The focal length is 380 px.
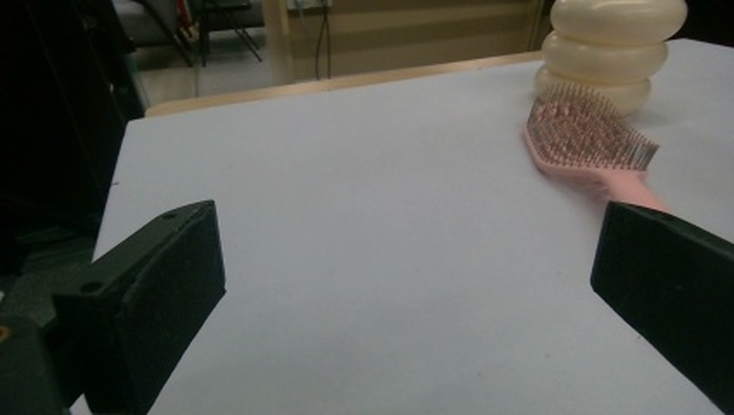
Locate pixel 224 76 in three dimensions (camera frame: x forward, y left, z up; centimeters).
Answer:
(269.5, 103.0, 94.4)

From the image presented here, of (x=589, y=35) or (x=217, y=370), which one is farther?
(x=589, y=35)

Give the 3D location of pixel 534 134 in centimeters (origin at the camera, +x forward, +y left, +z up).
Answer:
(30.5, -13.6, 6.0)

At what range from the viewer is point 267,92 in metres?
0.477

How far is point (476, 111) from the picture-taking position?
0.369 meters

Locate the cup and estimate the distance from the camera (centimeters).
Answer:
[606, 52], 31.7 centimeters

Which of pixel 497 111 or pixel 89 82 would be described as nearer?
pixel 497 111

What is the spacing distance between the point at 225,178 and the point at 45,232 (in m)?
1.257

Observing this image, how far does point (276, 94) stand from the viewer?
47.2cm

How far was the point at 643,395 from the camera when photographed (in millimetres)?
144

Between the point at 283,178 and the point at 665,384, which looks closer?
the point at 665,384

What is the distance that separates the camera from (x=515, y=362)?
15.6 cm

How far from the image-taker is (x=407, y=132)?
333mm

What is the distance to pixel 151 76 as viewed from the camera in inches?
109.40

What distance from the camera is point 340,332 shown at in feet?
0.552

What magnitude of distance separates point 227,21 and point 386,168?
3.401 meters

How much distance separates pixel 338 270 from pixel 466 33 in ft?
5.257

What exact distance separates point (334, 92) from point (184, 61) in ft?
10.644
